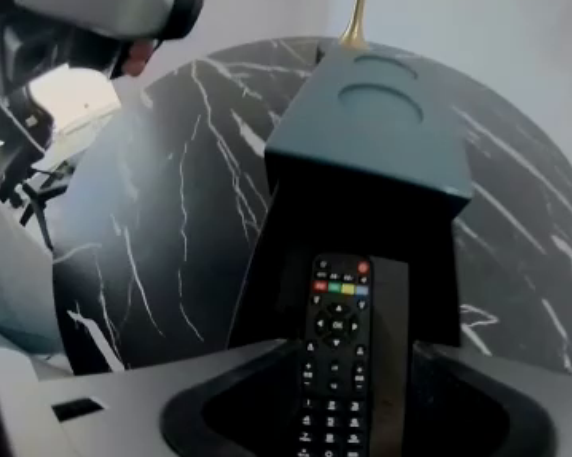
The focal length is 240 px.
How far does the point at (242,271) lie from the point of view of this shot? [metres] Tell me briefly.
I'd say 0.193 m.
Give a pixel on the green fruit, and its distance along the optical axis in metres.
I don't see a green fruit.
Can you tell me which is farther away, the point at (252,241) or the point at (142,195)? Tell me briefly.
My answer is the point at (142,195).
Where in the image can you see the marble table?
(184,206)
